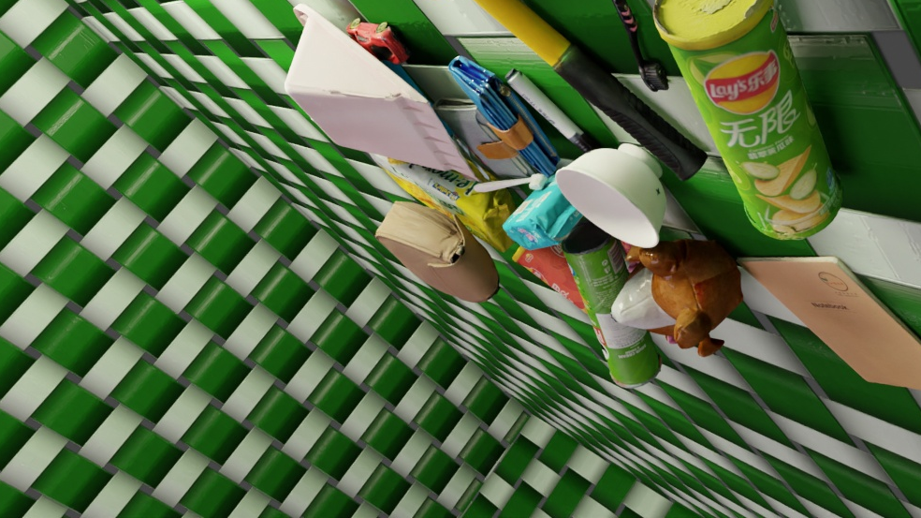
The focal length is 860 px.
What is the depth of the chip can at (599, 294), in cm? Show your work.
Opposite edges: (581, 219), (645, 384)
Physical size across the line of sight ~ 22.6 cm
Size in pixels = sqrt((645 - 581)**2 + (384 - 219)**2) = 177 px
Distance from the camera = focal length * physical size / size in pixels = 860 * 22.6 / 177 = 109.8 cm
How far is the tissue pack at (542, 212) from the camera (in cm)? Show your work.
Opposite edges: (556, 175), (504, 231)
Physical size across the line of sight ~ 8.8 cm
Size in pixels = sqrt((556 - 504)**2 + (231 - 175)**2) = 76 px
Distance from the camera = focal length * physical size / size in pixels = 860 * 8.8 / 76 = 99.6 cm
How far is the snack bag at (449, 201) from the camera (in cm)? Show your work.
Opposite edges: (371, 155), (517, 246)
Physical size across the line of sight ~ 24.9 cm
Size in pixels = sqrt((517 - 371)**2 + (246 - 155)**2) = 172 px
Distance from the camera = focal length * physical size / size in pixels = 860 * 24.9 / 172 = 124.5 cm
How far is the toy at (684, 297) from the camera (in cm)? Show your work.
Opposite edges: (626, 256), (740, 303)
Physical size across the line of sight ~ 13.6 cm
Size in pixels = sqrt((740 - 626)**2 + (303 - 256)**2) = 123 px
Distance from the camera = focal length * physical size / size in pixels = 860 * 13.6 / 123 = 95.1 cm
